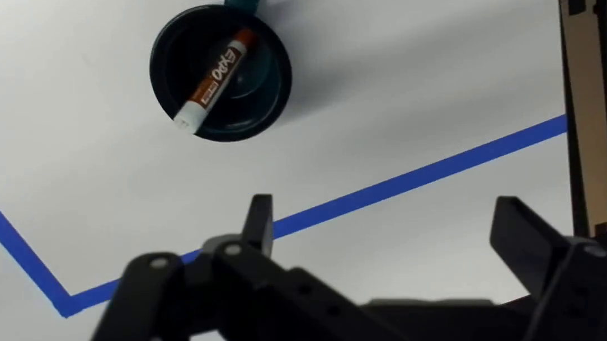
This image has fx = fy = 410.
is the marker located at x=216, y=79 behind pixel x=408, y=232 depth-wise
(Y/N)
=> N
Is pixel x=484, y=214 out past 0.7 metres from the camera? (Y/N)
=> N
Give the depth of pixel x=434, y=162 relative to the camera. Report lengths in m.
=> 0.467 metres
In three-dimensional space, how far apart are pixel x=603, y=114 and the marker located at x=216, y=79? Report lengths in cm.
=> 147.3 centimetres
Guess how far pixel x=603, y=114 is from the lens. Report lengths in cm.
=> 134.2 centimetres
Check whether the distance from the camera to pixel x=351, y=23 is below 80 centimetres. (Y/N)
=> Y
